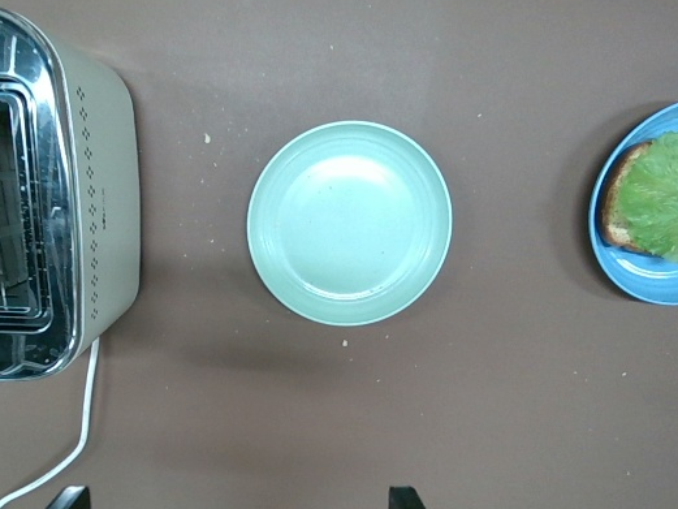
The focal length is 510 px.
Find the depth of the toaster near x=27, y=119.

316 millimeters

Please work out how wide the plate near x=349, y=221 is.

198 millimeters

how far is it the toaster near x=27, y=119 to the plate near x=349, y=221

302 millimeters

